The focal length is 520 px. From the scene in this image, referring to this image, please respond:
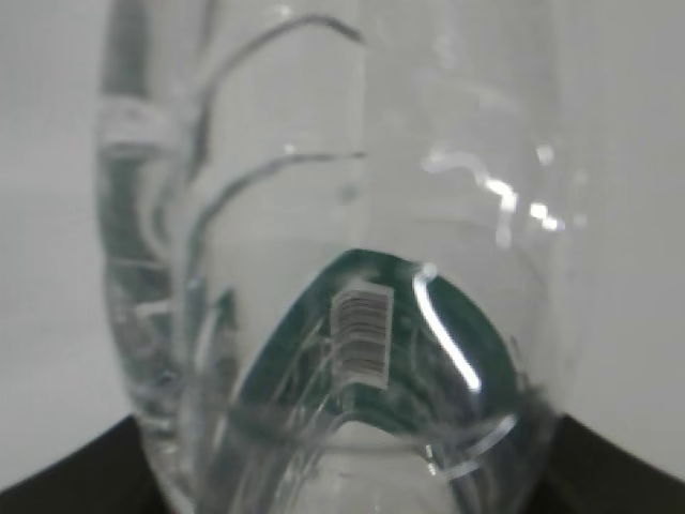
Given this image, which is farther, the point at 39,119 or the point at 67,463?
the point at 39,119

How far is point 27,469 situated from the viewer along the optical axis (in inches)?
10.11

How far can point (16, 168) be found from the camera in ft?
0.729

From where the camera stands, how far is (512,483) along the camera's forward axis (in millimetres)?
75

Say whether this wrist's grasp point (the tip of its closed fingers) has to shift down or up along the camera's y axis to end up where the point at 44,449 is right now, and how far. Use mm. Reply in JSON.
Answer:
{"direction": "down", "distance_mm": 81}

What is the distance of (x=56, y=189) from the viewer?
24.2cm

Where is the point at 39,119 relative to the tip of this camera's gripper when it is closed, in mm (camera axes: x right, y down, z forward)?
(-131, -77, 108)

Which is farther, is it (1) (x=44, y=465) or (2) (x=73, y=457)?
(1) (x=44, y=465)

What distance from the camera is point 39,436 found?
0.857 ft

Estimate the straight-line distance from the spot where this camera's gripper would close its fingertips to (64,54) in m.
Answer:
0.199

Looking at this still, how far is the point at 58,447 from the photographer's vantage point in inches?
10.82

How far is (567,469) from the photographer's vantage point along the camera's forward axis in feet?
0.219

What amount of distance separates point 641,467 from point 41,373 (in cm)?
26.5

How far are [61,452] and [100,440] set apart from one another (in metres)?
0.247

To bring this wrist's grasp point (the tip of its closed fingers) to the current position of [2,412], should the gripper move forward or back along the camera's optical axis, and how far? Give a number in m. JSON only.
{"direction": "forward", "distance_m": 0.116}

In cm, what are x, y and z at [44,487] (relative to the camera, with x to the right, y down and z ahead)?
(-3.6, 3.0, 6.3)

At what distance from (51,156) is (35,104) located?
24 mm

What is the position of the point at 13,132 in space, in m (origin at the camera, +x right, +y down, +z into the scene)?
(-0.137, -0.043, 0.218)

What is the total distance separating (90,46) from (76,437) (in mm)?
203

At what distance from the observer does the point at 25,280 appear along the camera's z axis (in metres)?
0.236

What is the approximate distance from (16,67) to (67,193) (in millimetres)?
59

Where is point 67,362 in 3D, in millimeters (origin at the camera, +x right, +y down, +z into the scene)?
(-141, 64, 270)

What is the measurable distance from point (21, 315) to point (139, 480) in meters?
0.211

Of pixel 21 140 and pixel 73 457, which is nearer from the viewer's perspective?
pixel 73 457

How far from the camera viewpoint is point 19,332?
238mm
